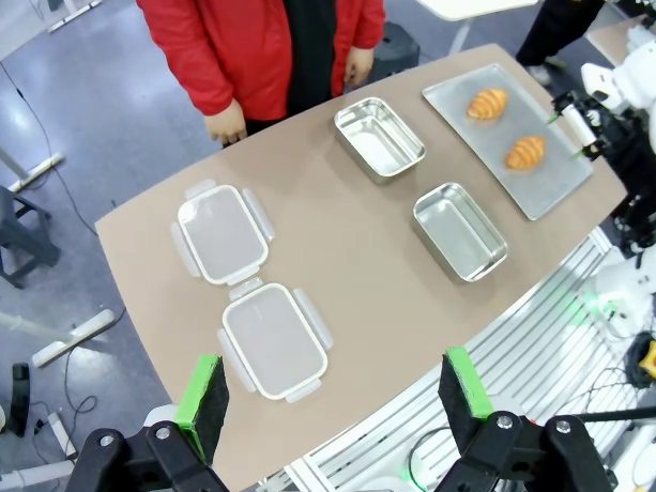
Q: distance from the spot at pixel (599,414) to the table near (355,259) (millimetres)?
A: 621
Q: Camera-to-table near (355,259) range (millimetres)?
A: 724
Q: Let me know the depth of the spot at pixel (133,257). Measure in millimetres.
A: 695
